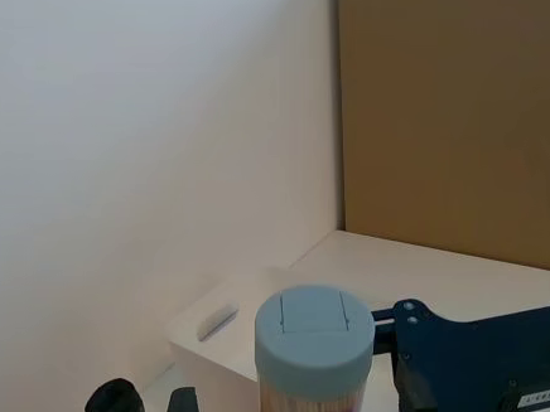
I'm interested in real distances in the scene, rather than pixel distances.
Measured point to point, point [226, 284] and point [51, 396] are 25 centimeters apart.
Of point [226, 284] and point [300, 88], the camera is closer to point [226, 284].
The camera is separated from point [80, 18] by 51 centimeters.
